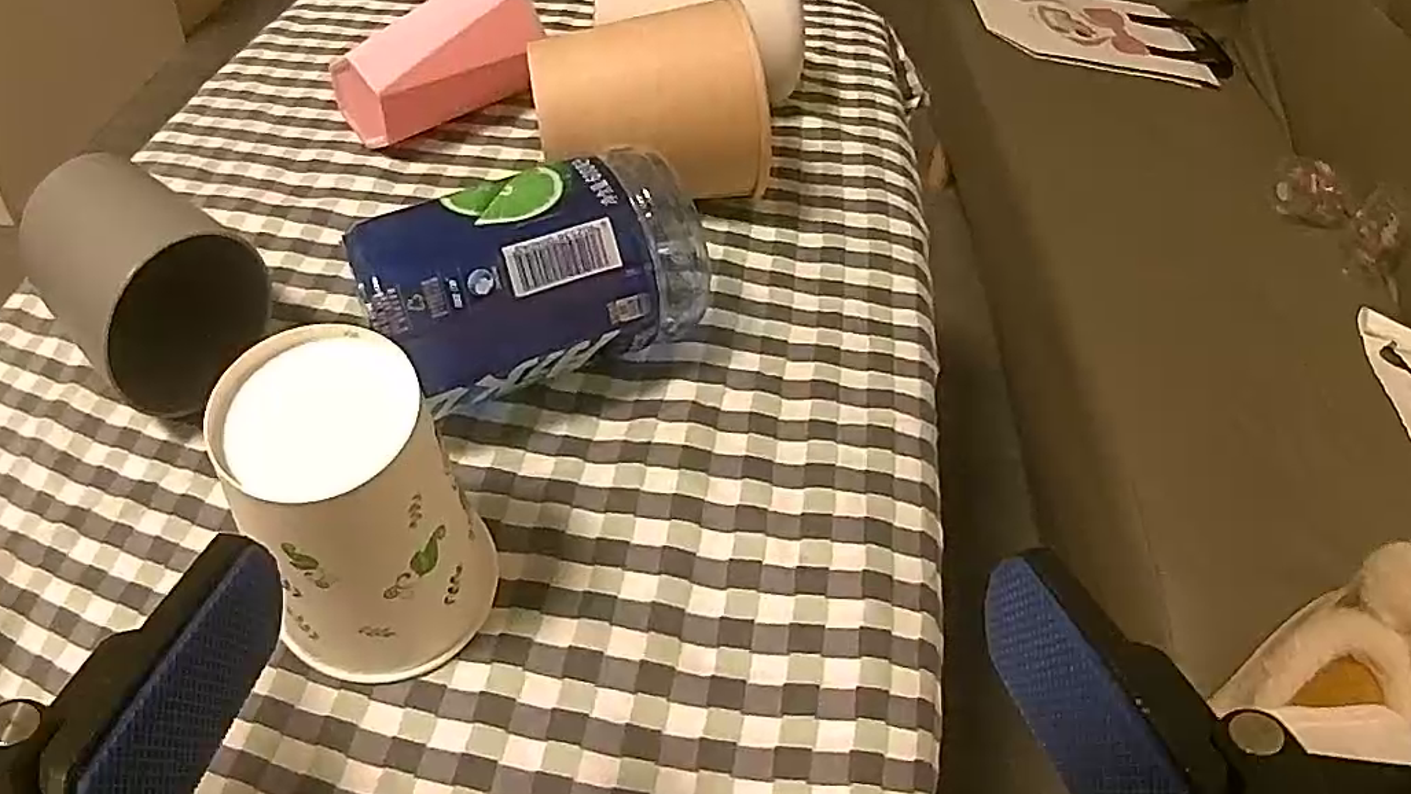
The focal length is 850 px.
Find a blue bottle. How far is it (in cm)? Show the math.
Location: (504, 286)
Edge pixels: (505, 179), (565, 370)
Size in pixels = √((565 - 505)² + (370 - 179)²) = 200 px
Real size ≈ 6.4 cm
Depth = focal length × real size / size in pixels = 850 × 6.4 / 200 = 27.2 cm
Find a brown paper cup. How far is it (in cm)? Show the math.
Location: (680, 87)
Edge pixels: (540, 129), (766, 92)
Size in pixels = √((766 - 540)² + (129 - 92)²) = 229 px
Real size ≈ 8.7 cm
Depth = focal length × real size / size in pixels = 850 × 8.7 / 229 = 32.3 cm
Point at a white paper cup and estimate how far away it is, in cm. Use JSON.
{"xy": [322, 434], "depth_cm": 17.9}
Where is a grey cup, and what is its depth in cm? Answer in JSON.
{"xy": [161, 298], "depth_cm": 29.5}
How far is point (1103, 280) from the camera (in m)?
0.65
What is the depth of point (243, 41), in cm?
154.8
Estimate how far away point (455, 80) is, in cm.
38.3
